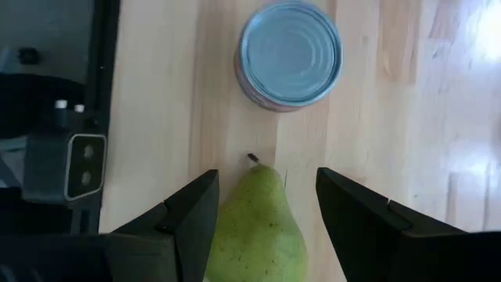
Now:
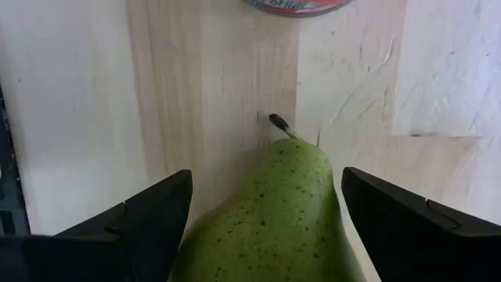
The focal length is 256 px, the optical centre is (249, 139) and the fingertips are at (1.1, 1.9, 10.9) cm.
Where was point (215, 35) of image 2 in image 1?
[236, 117]
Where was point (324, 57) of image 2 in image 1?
[290, 133]
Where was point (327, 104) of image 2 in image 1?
[291, 156]
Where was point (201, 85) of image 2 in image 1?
[226, 142]
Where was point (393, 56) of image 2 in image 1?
[323, 136]
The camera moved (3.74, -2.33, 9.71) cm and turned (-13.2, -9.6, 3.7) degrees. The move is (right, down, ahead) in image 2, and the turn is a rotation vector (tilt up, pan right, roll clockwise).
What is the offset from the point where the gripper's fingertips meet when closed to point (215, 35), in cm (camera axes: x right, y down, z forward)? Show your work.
In image 1: (236, 117)
Lens distortion: small
Corrected for the turn = (236, 117) rotated by (13.2, 9.6, -3.7) degrees = (276, 54)
Shift in x = 276 - 215 = 61 px
Pixels from centre = 276 - 249 = 27 px
Depth = (focal length * move right - pixels from centre * move ahead) / shift = (256 * 3.74 - 27 * 9.71) / 61 = (957.44 - 262.17) / 61 = 695.27 / 61 = 11.4 cm
Right of the camera = (x - centre x) * depth / focal length = (215 - 249) * 11.4 / 256 = -1.5 cm
Down from the camera = (y - centre y) * depth / focal length = (35 - 139) * 11.4 / 256 = -4.6 cm
From the fingertips = (right, down, depth) - fingertips = (-1.5, -4.6, 11.4) - (1.1, 1.9, 10.9) = (-2.6, -6.5, 0.5) cm
Between the fingers? no
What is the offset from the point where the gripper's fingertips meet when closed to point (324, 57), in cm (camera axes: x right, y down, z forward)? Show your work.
In image 1: (290, 133)
Lens distortion: small, but there's too little parallax to triangulate reliably
Depth by eye ≈ 11.5 cm
Right of the camera = (x - centre x) * depth / focal length = (324 - 249) * 11.5 / 256 = 3.4 cm
Down from the camera = (y - centre y) * depth / focal length = (57 - 139) * 11.5 / 256 = -3.7 cm
From the fingertips = (right, down, depth) - fingertips = (3.4, -3.7, 11.5) - (1.1, 1.9, 10.9) = (2.3, -5.6, 0.6) cm
Between the fingers? no
